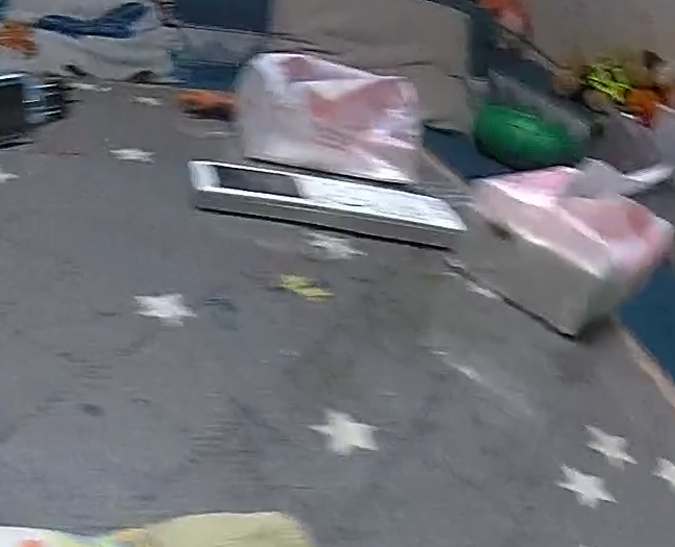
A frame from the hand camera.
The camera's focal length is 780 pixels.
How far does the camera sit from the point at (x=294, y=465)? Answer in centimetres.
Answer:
It's about 24.7 cm away.
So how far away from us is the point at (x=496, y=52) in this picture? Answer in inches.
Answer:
It's about 87.0 in away.
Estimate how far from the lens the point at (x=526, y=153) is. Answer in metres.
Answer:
About 1.827 m from the camera.
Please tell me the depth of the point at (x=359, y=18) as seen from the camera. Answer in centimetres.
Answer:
It's 198.6 cm away.
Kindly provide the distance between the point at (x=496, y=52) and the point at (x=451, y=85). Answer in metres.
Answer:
I get 0.272 m.
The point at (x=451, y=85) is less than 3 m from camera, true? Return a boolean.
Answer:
True
